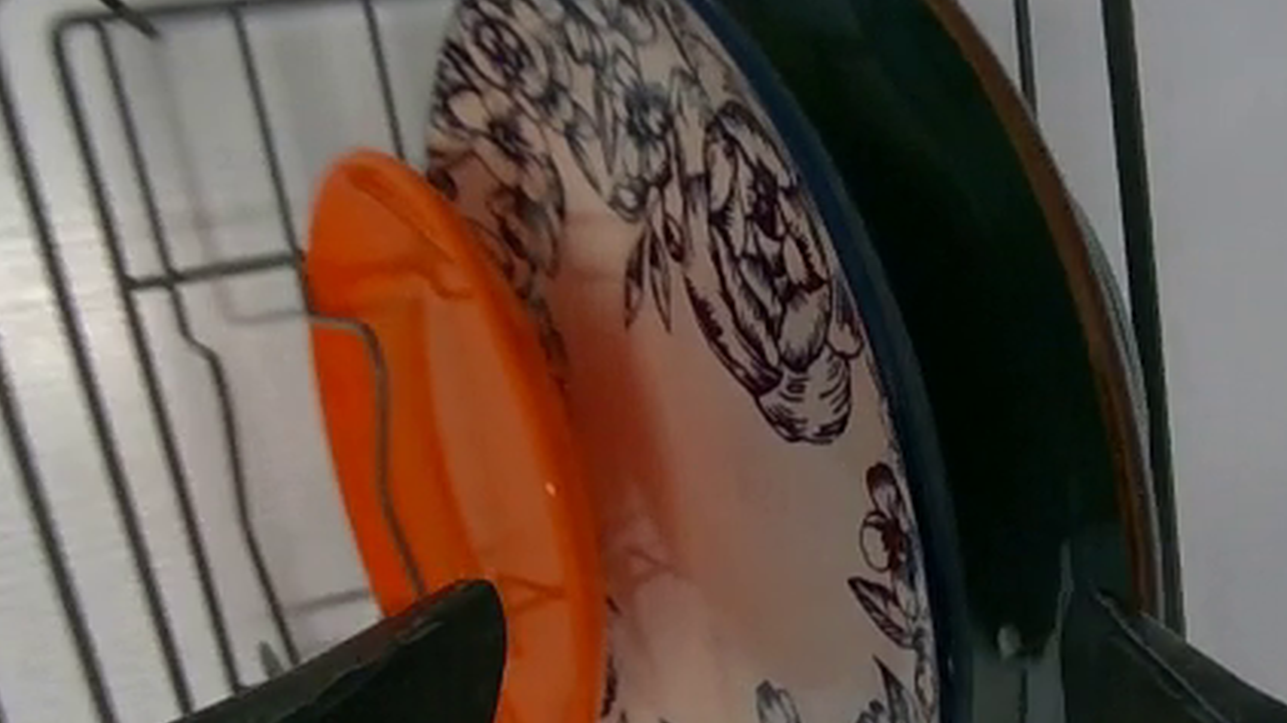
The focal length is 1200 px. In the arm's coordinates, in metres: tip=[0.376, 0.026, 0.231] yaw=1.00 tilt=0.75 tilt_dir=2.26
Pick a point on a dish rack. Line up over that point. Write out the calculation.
Dish rack: pixel (102, 89)
Spot straight below the gripper: (663, 480)
Error right in the image ≈ -0.124 m
Error up in the image ≈ 0.086 m
Image right, in the arm's axes = (cos(yaw), sin(yaw)) = (cos(1.00), sin(1.00)) = (0.540, 0.841)
Image up, in the arm's axes = (-sin(yaw), cos(yaw)) = (-0.841, 0.540)
Move = error right × image right + error up × image up = -0.124 × (0.540, 0.841) + 0.086 × (-0.841, 0.540) = (-0.139, -0.058) m
New position = tip + move = (0.376, 0.026) + (-0.139, -0.058) = (0.237, -0.032) m
Distance to move = √((-0.139)² + (-0.058)²) = 0.151 m
Already lined up (within 0.02 m)? 0.151 ≥ 0.02, so no
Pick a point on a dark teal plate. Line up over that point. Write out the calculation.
Dark teal plate: pixel (989, 257)
Spot straight below the gripper: (663, 480)
Error right in the image ≈ 0.031 m
Error up in the image ≈ 0.044 m
Image right, in the arm's axes = (cos(yaw), sin(yaw)) = (cos(1.00), sin(1.00)) = (0.540, 0.841)
Image up, in the arm's axes = (-sin(yaw), cos(yaw)) = (-0.841, 0.540)
Move = error right × image right + error up × image up = 0.031 × (0.540, 0.841) + 0.044 × (-0.841, 0.540) = (-0.020, 0.050) m
New position = tip + move = (0.376, 0.026) + (-0.020, 0.050) = (0.356, 0.076) m
Distance to move = √((-0.020)² + 0.050²) = 0.054 m
Already lined up (within 0.02 m)? 0.054 ≥ 0.02, so no
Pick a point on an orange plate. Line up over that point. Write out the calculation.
Orange plate: pixel (486, 492)
Spot straight below the gripper: (663, 480)
Error right in the image ≈ -0.034 m
Error up in the image ≈ -0.002 m
Image right, in the arm's axes = (cos(yaw), sin(yaw)) = (cos(1.00), sin(1.00)) = (0.540, 0.841)
Image up, in the arm's axes = (-sin(yaw), cos(yaw)) = (-0.841, 0.540)
Move = error right × image right + error up × image up = -0.034 × (0.540, 0.841) + (-0.002) × (-0.841, 0.540) = (-0.017, -0.030) m
New position = tip + move = (0.376, 0.026) + (-0.017, -0.030) = (0.359, -0.004) m
Distance to move = √((-0.017)² + (-0.030)²) = 0.034 m
Already lined up (within 0.02 m)? 0.034 ≥ 0.02, so no
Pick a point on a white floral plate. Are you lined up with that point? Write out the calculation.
White floral plate: pixel (623, 151)
Spot straight below the gripper: (663, 480)
Error right in the image ≈ -0.007 m
Error up in the image ≈ 0.064 m
Image right, in the arm's axes = (cos(yaw), sin(yaw)) = (cos(1.00), sin(1.00)) = (0.540, 0.841)
Image up, in the arm's axes = (-sin(yaw), cos(yaw)) = (-0.841, 0.540)
Move = error right × image right + error up × image up = -0.007 × (0.540, 0.841) + 0.064 × (-0.841, 0.540) = (-0.058, 0.029) m
New position = tip + move = (0.376, 0.026) + (-0.058, 0.029) = (0.318, 0.055) m
Distance to move = √((-0.058)² + 0.029²) = 0.065 m
Lined up (within 0.02 m)? 0.065 ≥ 0.02, so no
